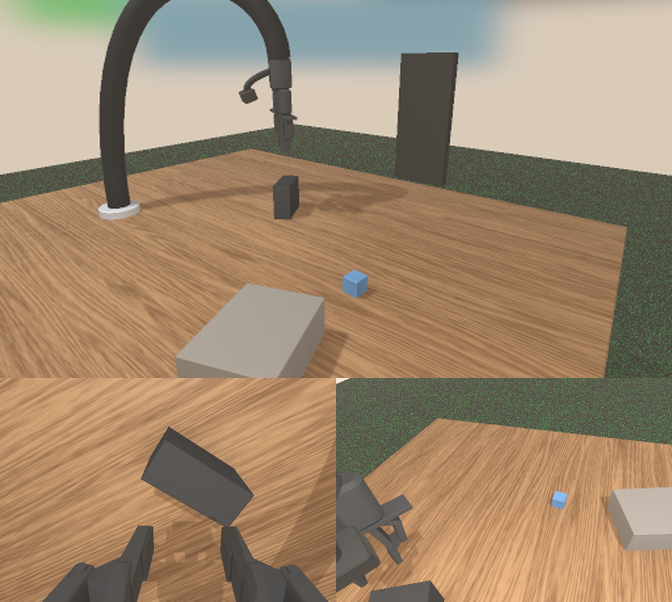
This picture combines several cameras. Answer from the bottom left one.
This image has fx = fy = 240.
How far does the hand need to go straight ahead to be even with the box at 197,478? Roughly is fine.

8 centimetres

